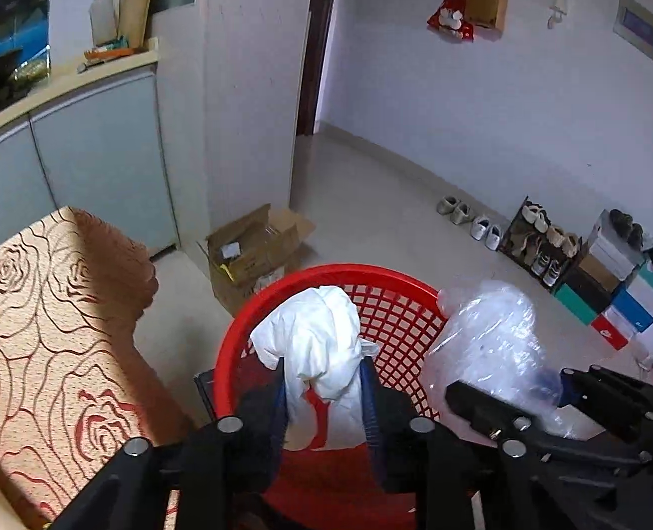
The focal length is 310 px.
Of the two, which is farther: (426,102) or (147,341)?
(426,102)

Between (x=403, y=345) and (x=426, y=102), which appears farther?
(x=426, y=102)

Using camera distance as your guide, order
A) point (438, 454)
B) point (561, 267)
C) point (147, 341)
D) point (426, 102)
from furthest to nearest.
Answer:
point (426, 102) → point (561, 267) → point (147, 341) → point (438, 454)

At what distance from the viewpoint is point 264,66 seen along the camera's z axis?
648 millimetres

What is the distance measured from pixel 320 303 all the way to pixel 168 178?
991 millimetres

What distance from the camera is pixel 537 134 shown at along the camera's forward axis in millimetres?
1209

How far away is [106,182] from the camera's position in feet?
2.418

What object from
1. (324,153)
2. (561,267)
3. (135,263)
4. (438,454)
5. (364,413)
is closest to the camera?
(438,454)

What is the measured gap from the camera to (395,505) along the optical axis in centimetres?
13.6

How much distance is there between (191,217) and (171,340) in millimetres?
402

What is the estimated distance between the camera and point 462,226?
1.571 metres

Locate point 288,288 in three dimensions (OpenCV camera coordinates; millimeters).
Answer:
(-29, 18, 234)

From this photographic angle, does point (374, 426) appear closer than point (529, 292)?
Yes

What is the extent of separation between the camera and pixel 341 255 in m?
1.257

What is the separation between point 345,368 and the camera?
4.16 inches

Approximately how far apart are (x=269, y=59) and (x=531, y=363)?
2.651 feet

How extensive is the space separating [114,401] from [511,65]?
181.7 centimetres

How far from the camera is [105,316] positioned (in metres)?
0.190

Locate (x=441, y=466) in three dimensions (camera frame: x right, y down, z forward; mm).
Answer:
(27, 46, 57)

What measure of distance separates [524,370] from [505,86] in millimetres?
1678

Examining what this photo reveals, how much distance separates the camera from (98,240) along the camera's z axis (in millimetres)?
314

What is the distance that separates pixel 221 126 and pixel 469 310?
727 millimetres

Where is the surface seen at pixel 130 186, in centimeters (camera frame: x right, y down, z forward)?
(-61.3, -26.3, 81.5)
